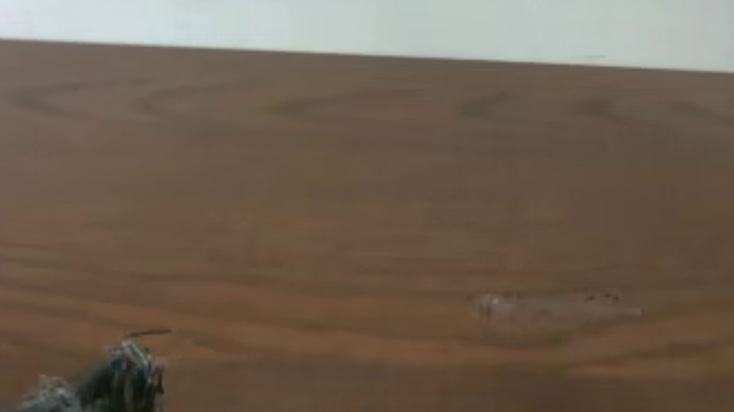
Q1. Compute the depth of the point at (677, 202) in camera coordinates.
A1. That's 42.2 cm.

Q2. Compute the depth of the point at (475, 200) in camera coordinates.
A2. That's 43.6 cm.

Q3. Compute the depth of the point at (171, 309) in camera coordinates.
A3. That's 37.3 cm.

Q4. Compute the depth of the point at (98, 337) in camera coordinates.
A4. That's 36.1 cm.

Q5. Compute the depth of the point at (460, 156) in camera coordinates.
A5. That's 48.0 cm.

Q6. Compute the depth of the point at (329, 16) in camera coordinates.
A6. That's 61.2 cm.

